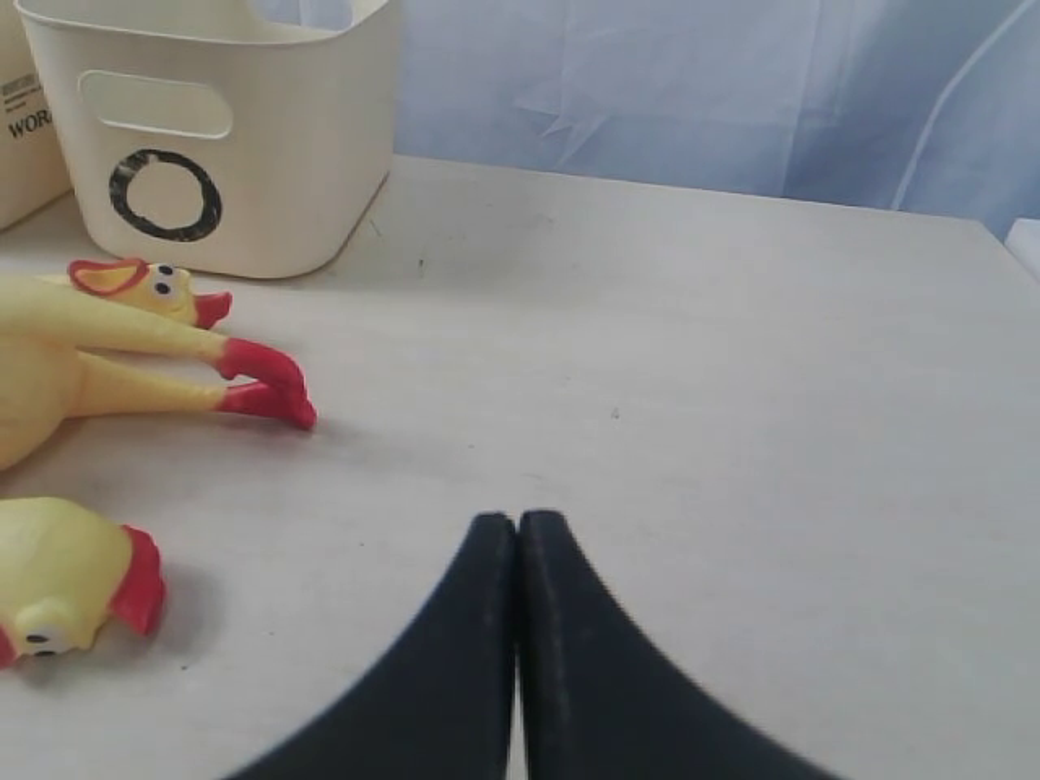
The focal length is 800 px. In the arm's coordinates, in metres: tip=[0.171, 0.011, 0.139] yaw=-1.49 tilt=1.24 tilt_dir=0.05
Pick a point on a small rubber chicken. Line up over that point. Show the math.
Small rubber chicken: pixel (77, 569)
Where the gripper would land: below the image
Offset right in the image ≈ -0.132 m
Offset up in the image ≈ 0.093 m
Image right, in the arm's axes = (cos(yaw), sin(yaw)) = (cos(-1.49), sin(-1.49)) = (0.081, -0.997)
Image up, in the arm's axes = (-sin(yaw), cos(yaw)) = (0.997, 0.081)
Move = offset right × image right + offset up × image up = -0.132 × (0.081, -0.997) + 0.093 × (0.997, 0.081) = (0.082, 0.139) m
Goal = tip + move = (0.171, 0.011) + (0.082, 0.139) = (0.253, 0.150) m
Distance to move = √(0.082² + 0.139²) = 0.161 m
Lined up before the move (within 0.02 m)? 0.161 ≥ 0.02, so no
